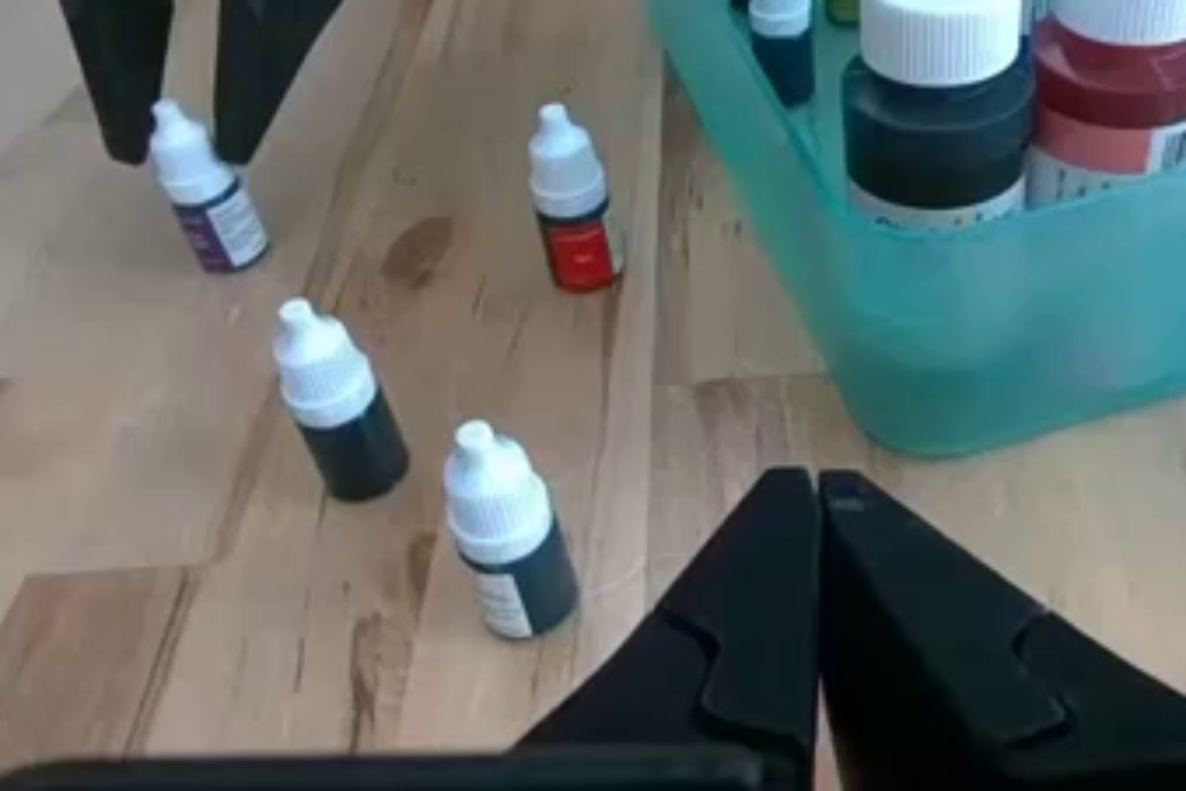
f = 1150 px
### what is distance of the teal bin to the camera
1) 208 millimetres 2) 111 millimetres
1

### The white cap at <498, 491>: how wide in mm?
17 millimetres

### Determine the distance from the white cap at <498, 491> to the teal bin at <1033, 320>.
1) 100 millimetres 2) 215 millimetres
1

